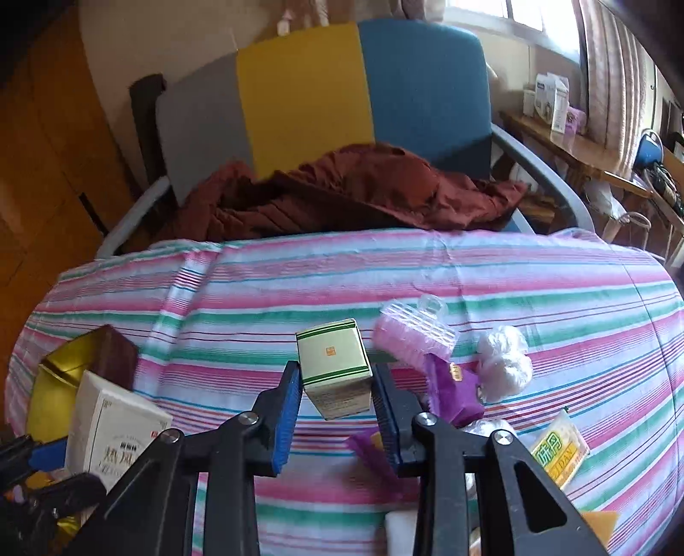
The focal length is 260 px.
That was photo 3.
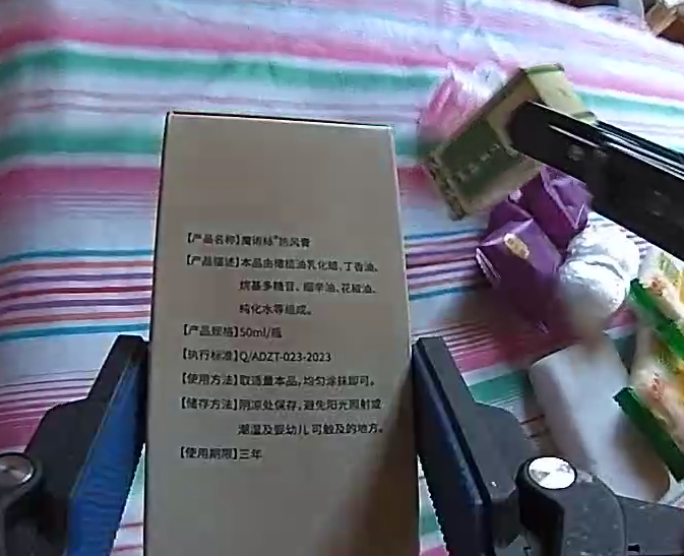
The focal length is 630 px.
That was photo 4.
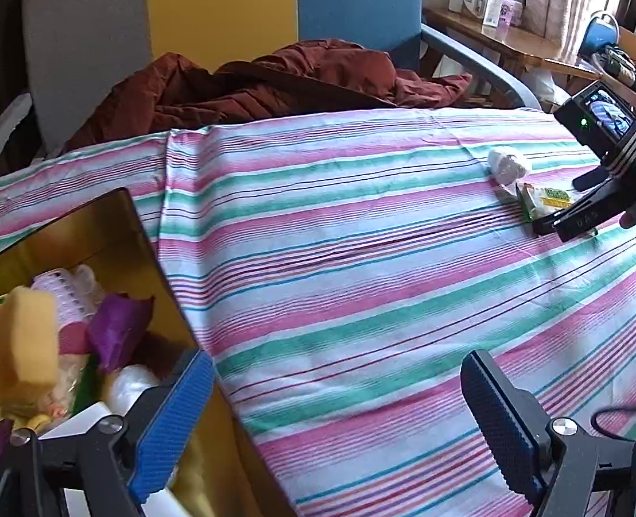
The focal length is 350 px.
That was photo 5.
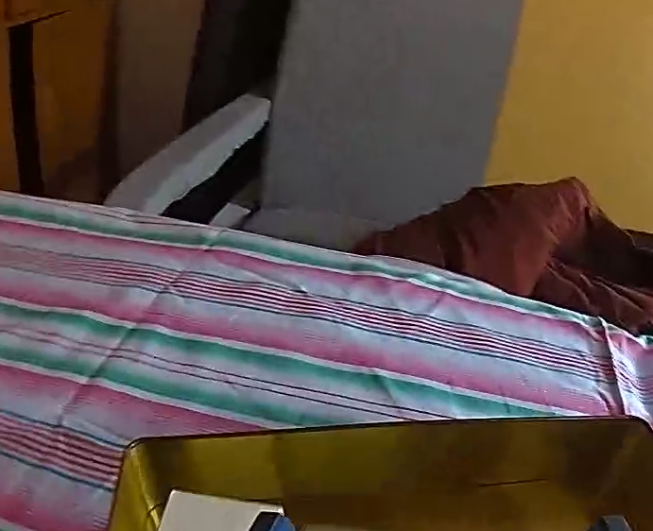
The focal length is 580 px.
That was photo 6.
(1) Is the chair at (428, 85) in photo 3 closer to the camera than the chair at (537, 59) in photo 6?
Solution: Yes
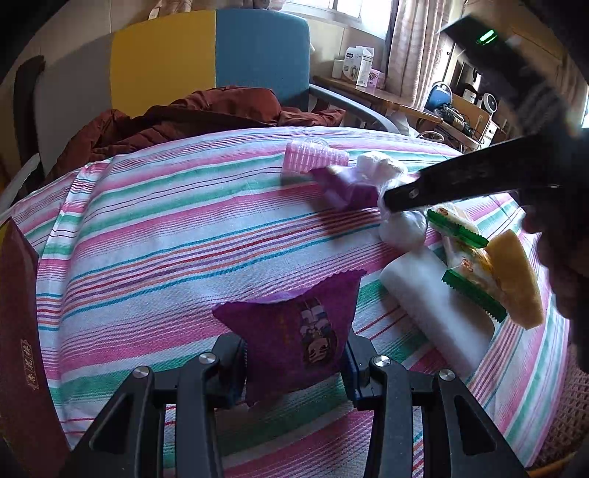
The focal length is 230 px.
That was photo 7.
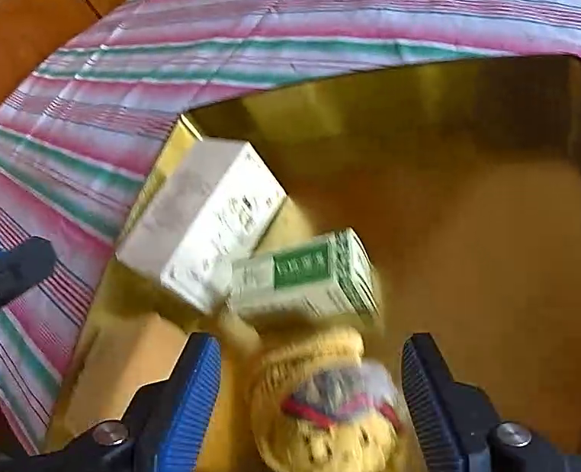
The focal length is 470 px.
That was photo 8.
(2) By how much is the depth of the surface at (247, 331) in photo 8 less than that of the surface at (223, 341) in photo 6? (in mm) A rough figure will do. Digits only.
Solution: 129
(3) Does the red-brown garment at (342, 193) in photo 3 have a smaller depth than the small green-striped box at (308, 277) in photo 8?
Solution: No
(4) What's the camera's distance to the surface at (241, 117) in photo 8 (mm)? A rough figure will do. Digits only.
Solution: 324
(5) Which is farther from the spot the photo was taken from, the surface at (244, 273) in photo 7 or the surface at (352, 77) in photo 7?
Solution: surface at (352, 77) in photo 7
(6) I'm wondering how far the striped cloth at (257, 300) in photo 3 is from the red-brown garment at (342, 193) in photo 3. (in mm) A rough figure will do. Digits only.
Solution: 222
